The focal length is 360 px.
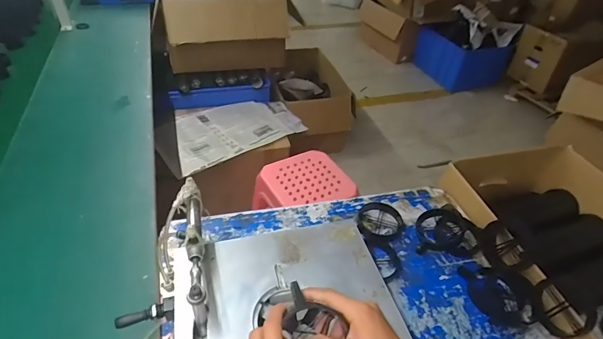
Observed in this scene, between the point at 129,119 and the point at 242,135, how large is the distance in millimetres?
578

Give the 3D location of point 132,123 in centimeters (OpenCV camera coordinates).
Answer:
(-50.0, -13.5, 106.7)

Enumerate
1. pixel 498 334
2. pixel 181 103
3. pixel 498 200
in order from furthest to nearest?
pixel 181 103 → pixel 498 200 → pixel 498 334

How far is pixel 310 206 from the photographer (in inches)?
33.95

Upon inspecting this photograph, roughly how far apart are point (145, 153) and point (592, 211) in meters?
1.21

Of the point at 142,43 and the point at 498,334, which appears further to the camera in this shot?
the point at 142,43

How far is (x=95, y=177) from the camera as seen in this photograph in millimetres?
855

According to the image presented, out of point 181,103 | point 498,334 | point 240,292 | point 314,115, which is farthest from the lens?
point 314,115

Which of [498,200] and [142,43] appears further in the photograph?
[142,43]

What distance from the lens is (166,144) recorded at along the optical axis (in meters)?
1.53

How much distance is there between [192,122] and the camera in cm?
168.7

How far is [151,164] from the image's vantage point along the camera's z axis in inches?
36.13

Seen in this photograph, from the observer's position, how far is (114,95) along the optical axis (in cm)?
119.8

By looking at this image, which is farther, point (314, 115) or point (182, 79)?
point (314, 115)

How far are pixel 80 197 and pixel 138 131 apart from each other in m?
0.28

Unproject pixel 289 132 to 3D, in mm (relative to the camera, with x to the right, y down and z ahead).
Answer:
(-57, -171, 1665)

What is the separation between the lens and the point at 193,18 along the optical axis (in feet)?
5.08

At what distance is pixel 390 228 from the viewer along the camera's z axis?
81.4 cm

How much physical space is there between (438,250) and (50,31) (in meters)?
1.75

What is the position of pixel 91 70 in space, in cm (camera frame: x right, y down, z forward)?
(-75.4, -35.3, 129.3)

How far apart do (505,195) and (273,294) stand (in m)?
0.93

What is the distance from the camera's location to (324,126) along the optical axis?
2.13 m

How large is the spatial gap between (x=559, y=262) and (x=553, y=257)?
26mm
